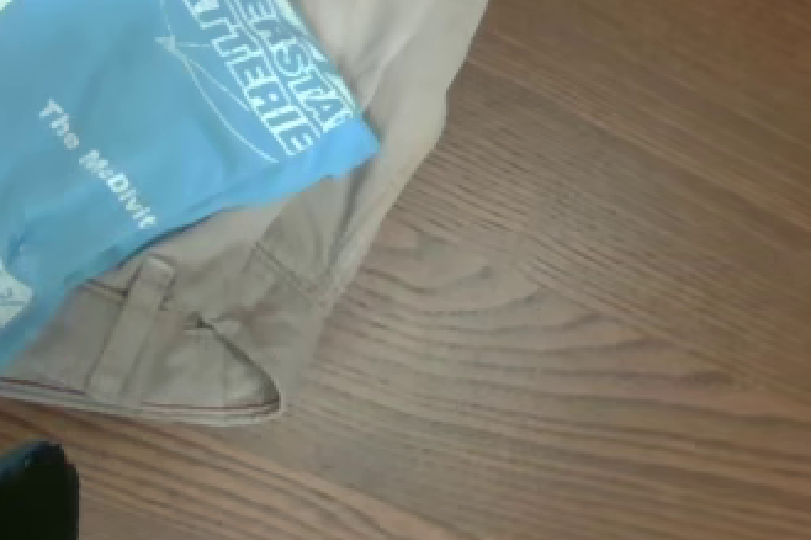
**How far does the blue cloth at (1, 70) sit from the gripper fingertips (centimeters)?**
23.7 cm, roughly.

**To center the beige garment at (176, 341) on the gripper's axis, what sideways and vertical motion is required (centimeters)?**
Shift 10.7 cm left and 10.6 cm down.

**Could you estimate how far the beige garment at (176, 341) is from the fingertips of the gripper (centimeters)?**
I'd put it at 23.2 cm.

